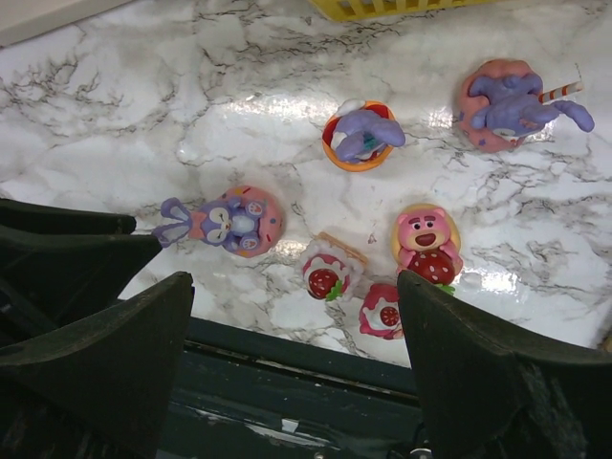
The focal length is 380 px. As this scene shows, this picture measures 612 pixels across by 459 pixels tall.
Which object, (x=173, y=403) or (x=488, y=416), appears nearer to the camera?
(x=488, y=416)

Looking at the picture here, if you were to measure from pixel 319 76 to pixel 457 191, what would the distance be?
0.144m

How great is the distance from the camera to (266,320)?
0.353 meters

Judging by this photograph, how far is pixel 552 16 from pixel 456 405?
29.4cm

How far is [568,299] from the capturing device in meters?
0.294

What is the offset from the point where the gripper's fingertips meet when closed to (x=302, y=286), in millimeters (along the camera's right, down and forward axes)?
(1, 30, 191)

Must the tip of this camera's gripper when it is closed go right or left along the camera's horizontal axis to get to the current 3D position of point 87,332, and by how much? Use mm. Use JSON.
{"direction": "left", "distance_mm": 46}

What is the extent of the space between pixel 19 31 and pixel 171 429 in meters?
0.413

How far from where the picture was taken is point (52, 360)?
2.70 inches

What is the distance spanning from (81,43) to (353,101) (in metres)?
0.269

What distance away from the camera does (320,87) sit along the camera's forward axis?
12.01 inches

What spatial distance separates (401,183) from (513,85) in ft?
0.335

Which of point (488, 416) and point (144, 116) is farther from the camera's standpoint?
point (144, 116)

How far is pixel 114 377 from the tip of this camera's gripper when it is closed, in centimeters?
7.4

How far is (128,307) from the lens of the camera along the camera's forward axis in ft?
0.343

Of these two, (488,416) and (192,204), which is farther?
(192,204)

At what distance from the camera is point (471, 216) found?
0.298 m

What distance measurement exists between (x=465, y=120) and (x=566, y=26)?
9.6 cm

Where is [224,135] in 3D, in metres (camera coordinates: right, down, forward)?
(-0.074, -0.085, 0.330)

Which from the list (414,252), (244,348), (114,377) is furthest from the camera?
(244,348)

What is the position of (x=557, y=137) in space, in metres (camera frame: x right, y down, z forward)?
(0.184, -0.070, 0.276)

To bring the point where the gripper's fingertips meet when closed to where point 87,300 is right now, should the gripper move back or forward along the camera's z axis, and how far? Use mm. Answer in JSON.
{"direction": "forward", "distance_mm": 70}

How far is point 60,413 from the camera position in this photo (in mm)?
70

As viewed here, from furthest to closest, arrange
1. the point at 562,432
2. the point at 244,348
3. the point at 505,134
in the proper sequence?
1. the point at 244,348
2. the point at 505,134
3. the point at 562,432

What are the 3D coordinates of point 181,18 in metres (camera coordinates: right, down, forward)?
(-0.109, -0.183, 0.319)

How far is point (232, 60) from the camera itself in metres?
0.316

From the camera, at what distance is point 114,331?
9.0cm
